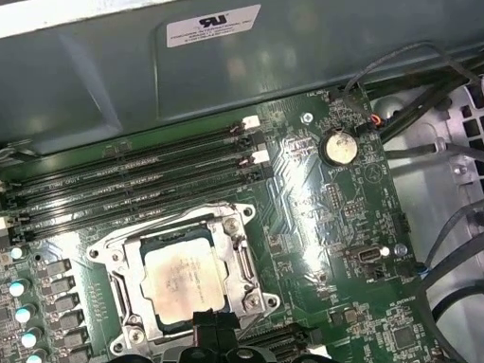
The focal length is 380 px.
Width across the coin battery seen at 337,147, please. About 0.024 meters
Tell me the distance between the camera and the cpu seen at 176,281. About 0.215 meters
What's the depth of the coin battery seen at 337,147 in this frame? About 0.231 meters
